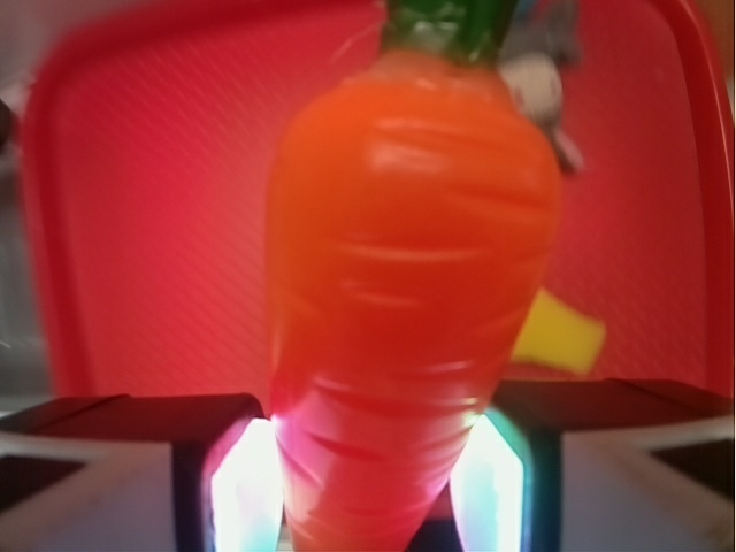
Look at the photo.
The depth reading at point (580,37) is 0.188 meters.
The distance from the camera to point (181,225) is 0.218 meters.
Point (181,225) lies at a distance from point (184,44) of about 0.104 meters.
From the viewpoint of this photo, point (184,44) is 0.207 meters away.
